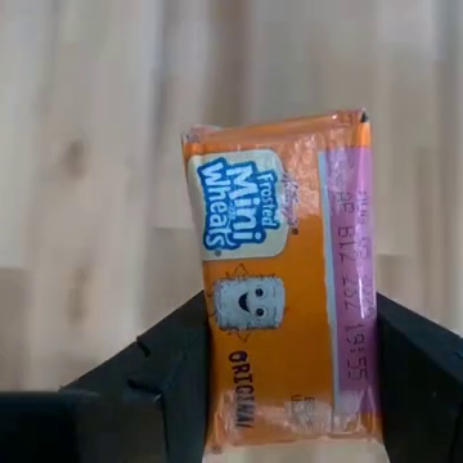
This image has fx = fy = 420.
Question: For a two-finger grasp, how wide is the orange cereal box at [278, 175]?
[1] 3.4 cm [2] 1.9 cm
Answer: [1]

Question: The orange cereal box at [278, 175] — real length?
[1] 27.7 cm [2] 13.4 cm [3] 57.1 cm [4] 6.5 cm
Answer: [4]

